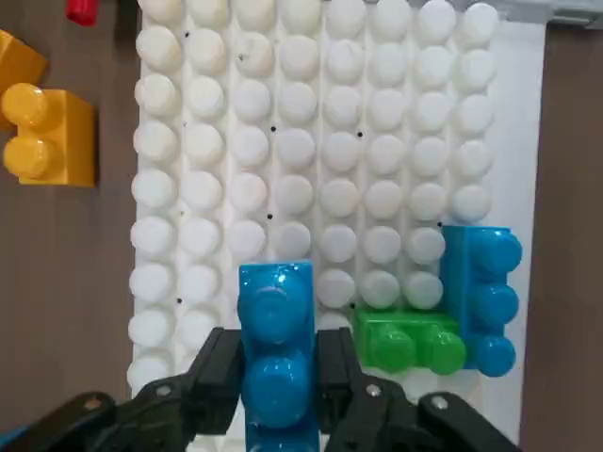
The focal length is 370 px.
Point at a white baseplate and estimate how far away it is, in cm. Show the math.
Pixel: (313, 129)
Edge pixels: (134, 198), (531, 223)
Size in pixels = sqrt((531 - 134)^2 + (223 - 198)^2) = 398 px
Physical size: about 29.3 cm
Depth = focal length * physical size / size in pixels = 370 * 29.3 / 398 = 27.2 cm
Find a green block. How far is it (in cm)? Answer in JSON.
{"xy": [397, 341], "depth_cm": 21.7}
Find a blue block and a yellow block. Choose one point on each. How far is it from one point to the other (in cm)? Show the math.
Blue block: at (480, 256), depth: about 22.4 cm
Yellow block: at (51, 151), depth: about 22.7 cm
Offset in the image plane: about 27.6 cm
Depth offset = 22.7 - 22.4 = 0.3 cm
Distance = sqrt(offset in the image plane^2 + depth offset^2) = sqrt(27.6^2 + 0.3^2) = 27.6 cm
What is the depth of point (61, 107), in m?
0.236
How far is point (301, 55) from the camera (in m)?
0.244
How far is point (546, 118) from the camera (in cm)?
28.9
